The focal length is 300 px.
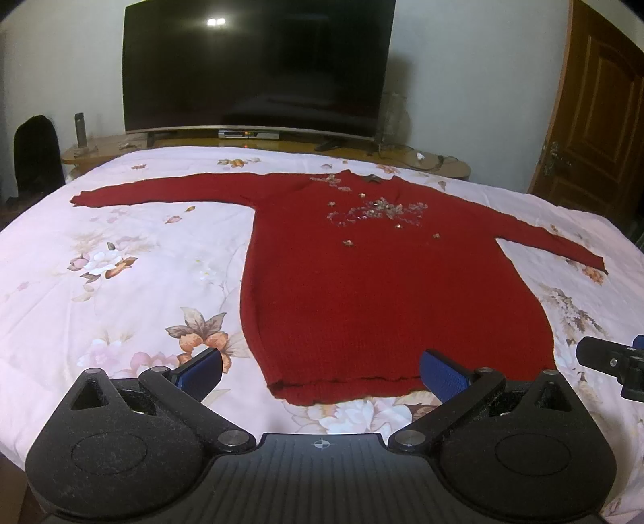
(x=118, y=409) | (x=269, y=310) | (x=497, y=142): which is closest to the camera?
(x=118, y=409)

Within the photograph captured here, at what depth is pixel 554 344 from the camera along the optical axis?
1.018 feet

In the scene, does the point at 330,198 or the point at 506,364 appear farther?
the point at 330,198

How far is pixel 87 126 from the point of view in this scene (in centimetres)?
131.9

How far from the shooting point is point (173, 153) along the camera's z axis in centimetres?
69.3

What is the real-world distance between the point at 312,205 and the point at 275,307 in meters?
0.261

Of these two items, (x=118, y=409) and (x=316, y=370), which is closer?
(x=118, y=409)

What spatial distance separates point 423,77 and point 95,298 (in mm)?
1525

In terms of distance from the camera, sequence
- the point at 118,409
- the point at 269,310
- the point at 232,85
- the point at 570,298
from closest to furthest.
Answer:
the point at 118,409
the point at 269,310
the point at 570,298
the point at 232,85

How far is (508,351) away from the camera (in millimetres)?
287

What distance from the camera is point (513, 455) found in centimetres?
4.7

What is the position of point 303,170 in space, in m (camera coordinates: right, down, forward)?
(-0.050, -0.251, 0.675)

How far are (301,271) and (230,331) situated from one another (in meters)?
0.115

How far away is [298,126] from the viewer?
3.768 ft

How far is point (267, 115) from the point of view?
3.673 feet

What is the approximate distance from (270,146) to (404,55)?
793mm

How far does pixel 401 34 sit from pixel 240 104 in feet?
2.727

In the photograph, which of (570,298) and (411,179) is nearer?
(570,298)

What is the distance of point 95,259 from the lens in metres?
0.326

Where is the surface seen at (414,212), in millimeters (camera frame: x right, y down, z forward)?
(175, -127, 555)

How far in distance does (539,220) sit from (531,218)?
3.8 cm

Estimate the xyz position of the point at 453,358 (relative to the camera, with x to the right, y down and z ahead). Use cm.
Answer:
(13.1, 8.1, 27.6)

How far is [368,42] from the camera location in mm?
903
